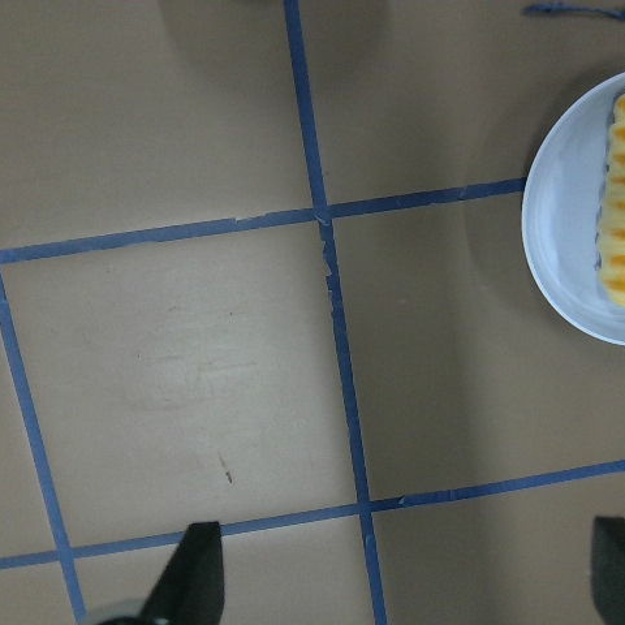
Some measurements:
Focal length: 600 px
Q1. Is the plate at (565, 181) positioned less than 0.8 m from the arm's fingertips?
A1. yep

